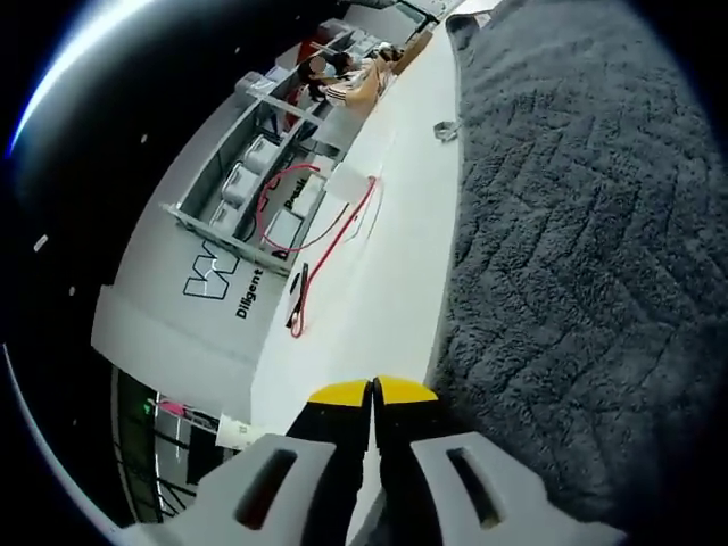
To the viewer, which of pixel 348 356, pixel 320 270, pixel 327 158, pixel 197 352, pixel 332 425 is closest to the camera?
pixel 332 425

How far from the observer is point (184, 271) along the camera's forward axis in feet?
6.319

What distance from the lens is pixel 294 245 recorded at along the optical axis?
6.833ft

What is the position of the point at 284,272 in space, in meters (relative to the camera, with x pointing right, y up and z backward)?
(-0.846, 0.001, -2.327)

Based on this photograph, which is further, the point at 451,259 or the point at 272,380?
the point at 272,380

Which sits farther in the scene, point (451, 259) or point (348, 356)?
point (348, 356)

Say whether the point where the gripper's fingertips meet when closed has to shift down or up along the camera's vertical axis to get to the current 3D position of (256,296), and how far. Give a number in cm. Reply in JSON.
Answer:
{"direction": "down", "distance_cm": 19.1}

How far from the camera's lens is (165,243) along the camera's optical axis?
6.033 ft

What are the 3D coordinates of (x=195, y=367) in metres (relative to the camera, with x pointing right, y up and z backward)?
(-1.660, -0.911, -1.720)

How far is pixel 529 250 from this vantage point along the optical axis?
0.250 feet

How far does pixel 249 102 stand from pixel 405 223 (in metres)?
3.005

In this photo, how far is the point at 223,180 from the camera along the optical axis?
83.93 inches

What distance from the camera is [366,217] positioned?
29.5 centimetres

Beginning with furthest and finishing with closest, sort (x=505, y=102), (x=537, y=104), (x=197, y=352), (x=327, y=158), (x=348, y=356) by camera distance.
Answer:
(x=327, y=158)
(x=197, y=352)
(x=348, y=356)
(x=505, y=102)
(x=537, y=104)

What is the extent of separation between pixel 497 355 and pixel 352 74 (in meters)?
1.585

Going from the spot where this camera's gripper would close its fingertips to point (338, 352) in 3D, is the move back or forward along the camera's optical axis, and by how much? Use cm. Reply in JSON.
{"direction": "forward", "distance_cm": 7.9}

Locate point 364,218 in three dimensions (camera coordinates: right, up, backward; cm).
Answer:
(-0.6, 6.8, -30.1)

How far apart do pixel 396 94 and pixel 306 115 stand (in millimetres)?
1843

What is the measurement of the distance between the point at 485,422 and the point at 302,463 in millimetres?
59

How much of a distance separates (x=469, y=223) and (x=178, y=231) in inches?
108.97

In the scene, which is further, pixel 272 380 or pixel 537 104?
pixel 272 380

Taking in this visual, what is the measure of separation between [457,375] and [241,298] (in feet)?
8.171

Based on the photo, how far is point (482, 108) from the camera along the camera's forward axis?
14.1cm

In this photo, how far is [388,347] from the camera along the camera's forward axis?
0.460ft

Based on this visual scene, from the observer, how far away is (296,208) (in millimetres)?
2132

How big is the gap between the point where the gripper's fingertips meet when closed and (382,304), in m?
0.054

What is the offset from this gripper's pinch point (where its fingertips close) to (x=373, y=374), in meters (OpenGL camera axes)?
(0.005, -0.013, -0.016)
